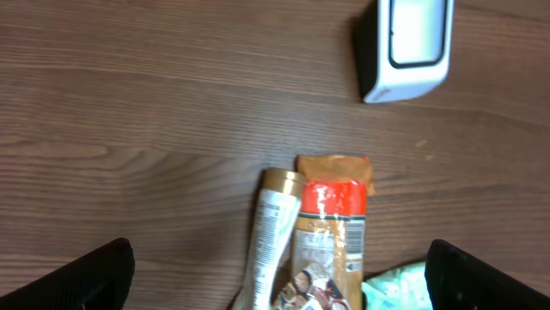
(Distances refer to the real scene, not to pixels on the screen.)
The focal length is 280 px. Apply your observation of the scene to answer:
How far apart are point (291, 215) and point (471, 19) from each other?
15.71 inches

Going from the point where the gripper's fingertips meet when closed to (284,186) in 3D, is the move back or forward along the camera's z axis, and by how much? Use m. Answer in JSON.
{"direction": "forward", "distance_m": 0.207}

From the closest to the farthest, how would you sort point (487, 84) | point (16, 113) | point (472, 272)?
point (472, 272) → point (16, 113) → point (487, 84)

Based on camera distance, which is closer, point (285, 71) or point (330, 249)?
point (330, 249)

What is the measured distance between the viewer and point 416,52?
308 mm

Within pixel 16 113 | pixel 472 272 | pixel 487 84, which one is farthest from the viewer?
pixel 487 84

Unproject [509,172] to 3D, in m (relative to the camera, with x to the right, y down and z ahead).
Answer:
(0.338, 0.024, 0.400)

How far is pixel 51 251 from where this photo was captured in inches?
11.84

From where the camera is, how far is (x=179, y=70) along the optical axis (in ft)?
1.11

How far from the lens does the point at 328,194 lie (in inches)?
12.77

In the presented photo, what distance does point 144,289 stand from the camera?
31.2 cm

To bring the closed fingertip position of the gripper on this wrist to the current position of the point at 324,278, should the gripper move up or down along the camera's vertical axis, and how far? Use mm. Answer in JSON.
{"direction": "down", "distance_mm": 93}

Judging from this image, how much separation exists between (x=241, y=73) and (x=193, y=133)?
0.10 metres

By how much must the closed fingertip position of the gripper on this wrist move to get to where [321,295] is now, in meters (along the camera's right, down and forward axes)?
(0.048, 0.110, 0.190)

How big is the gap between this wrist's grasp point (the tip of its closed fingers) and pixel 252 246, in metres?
0.22

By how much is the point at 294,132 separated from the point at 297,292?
184 mm

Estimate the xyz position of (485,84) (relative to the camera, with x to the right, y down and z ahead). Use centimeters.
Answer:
(30.7, -10.5, 40.6)

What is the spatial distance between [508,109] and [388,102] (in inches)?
7.61

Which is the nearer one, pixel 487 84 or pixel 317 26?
pixel 317 26

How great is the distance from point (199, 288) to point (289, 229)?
0.13 metres

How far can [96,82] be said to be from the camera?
12.68 inches

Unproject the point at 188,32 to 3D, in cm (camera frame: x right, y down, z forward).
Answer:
(-10.9, -15.3, 34.4)

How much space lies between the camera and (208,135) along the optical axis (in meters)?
0.34

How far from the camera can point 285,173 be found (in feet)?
1.01

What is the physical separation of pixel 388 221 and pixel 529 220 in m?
0.22

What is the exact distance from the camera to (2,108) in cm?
30.5

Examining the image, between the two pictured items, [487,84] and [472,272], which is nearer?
[472,272]
